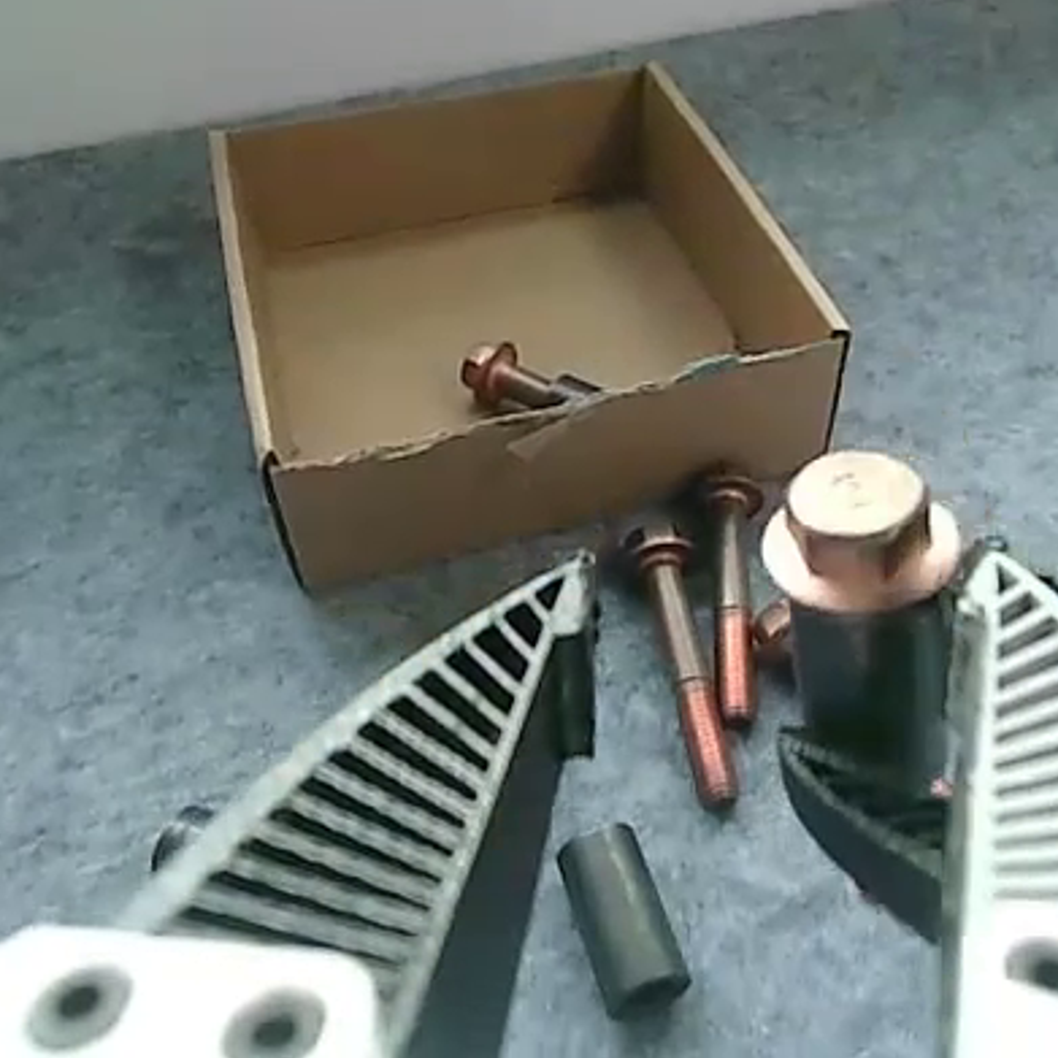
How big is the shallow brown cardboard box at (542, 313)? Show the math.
Real size: about 15.2 cm
Opposite edges: (241, 364), (807, 270)
Size in the image = sqrt((807 - 241)^2 + (364 - 270)^2) = 574 px
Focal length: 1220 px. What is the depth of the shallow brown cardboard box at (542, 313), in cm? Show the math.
Distance from the camera = focal length * real size / size in the image = 1220 * 15.2 / 574 = 32.3 cm
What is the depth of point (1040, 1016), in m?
0.074
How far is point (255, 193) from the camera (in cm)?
40.2
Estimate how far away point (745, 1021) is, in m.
0.247
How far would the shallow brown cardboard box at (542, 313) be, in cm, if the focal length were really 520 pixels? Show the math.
Distance from the camera = focal length * real size / size in the image = 520 * 15.2 / 574 = 13.8 cm
